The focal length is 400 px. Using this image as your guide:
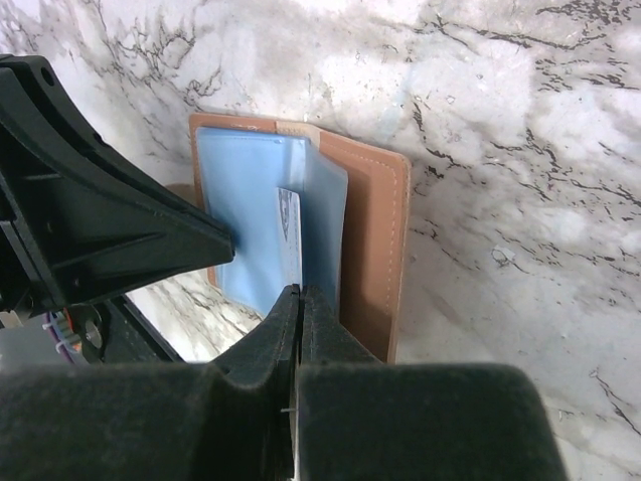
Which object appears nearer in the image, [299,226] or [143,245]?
[299,226]

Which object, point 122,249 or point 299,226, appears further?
point 122,249

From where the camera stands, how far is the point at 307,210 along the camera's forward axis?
16.1 centimetres

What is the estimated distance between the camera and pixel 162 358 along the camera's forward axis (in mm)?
335

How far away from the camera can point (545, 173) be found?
0.124m

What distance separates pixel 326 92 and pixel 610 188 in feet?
0.353

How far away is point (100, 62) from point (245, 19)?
0.468ft

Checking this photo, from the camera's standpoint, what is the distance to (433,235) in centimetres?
15.3

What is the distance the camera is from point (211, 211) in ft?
0.699

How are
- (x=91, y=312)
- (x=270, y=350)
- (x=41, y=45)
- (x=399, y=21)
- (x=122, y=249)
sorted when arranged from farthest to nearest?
(x=91, y=312) > (x=41, y=45) > (x=122, y=249) > (x=399, y=21) > (x=270, y=350)

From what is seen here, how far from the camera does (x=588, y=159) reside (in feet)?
0.382

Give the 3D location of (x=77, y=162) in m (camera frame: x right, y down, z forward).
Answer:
(-0.099, -0.032, 0.160)

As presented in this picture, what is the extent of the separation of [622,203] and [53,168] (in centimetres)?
19.5

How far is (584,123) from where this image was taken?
11.5 centimetres

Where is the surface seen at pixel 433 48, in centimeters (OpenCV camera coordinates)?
(3.9, -6.6, 13.5)

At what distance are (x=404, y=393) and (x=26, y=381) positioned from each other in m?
0.031

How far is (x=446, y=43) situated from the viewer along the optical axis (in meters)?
0.132

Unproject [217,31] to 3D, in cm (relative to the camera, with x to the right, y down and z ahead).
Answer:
(-5.0, -10.2, 19.2)

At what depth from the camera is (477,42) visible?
126 millimetres

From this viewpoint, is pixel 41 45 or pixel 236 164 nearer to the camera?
pixel 236 164

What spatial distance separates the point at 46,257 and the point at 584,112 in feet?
0.670

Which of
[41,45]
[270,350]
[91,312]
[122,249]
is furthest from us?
[91,312]

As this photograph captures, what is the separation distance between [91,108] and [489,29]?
0.278 metres
